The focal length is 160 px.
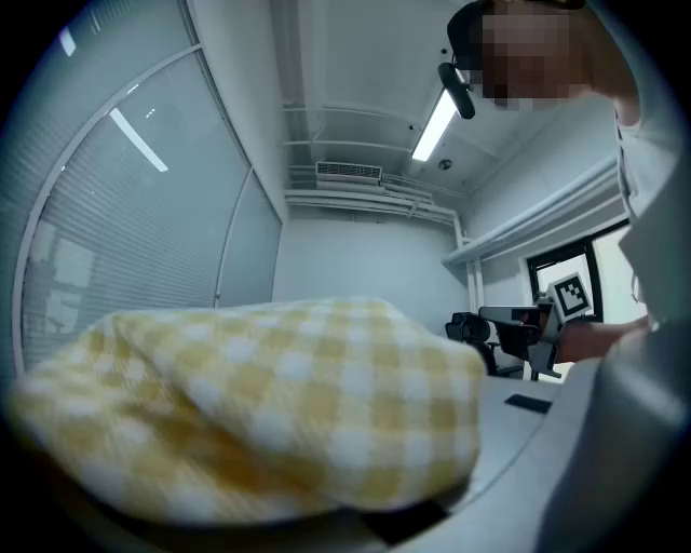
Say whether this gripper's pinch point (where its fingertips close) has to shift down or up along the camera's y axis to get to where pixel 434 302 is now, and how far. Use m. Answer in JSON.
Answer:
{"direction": "down", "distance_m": 0.406}

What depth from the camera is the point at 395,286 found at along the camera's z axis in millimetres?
2489

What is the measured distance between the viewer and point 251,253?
1.484 meters

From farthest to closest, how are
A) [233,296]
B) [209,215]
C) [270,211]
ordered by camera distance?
[270,211] → [233,296] → [209,215]

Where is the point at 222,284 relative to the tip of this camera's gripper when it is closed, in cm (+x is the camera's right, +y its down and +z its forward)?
(-95.6, 1.9, 95.4)

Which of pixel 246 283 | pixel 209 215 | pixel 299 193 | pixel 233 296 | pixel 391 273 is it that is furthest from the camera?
pixel 391 273

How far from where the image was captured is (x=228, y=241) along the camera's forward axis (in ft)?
3.570

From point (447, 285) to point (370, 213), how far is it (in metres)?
1.881

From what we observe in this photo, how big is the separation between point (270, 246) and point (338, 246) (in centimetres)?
104.4

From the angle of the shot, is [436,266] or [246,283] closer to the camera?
[246,283]

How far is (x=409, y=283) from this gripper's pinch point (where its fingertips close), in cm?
261.7

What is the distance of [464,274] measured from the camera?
2.706 m

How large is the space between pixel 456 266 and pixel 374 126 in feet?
8.855

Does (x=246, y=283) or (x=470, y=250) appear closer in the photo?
(x=246, y=283)

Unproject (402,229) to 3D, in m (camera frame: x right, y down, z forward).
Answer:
(0.982, -0.824, 2.796)

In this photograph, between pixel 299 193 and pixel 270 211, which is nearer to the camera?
pixel 270 211

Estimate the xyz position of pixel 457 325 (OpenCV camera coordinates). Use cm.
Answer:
(151.9, 70.2, 196.0)

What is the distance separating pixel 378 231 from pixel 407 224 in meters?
0.620

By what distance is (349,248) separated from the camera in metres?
2.577

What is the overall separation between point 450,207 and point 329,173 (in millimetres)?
2350

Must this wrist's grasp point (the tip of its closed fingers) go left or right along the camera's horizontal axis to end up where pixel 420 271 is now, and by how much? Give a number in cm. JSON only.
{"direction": "right", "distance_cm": 122.0}

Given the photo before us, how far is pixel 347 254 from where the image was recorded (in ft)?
8.353

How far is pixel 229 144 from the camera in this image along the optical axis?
2.862 ft

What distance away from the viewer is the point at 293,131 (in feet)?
6.206

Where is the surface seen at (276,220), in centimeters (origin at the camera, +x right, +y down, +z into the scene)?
(-98.2, -75.6, 210.0)

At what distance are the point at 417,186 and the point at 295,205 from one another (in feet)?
7.003

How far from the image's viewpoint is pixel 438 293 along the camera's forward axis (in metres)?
2.539
